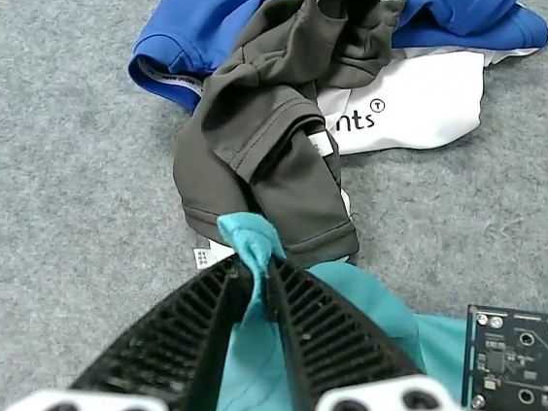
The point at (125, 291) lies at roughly 12.2 inches from the camera.
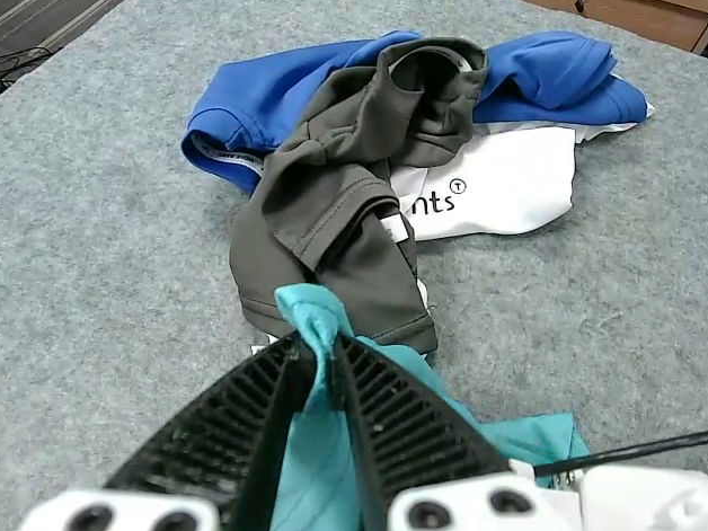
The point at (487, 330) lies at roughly 12.3 inches from the camera.
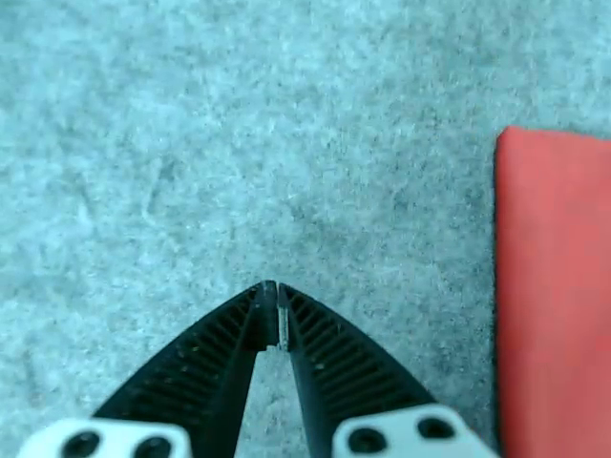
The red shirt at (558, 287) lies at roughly 5.7 inches from the camera.
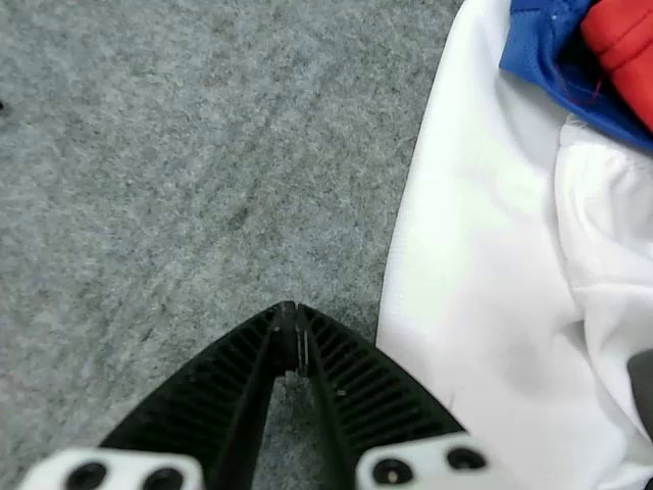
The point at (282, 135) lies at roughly 6.2 inches from the camera.
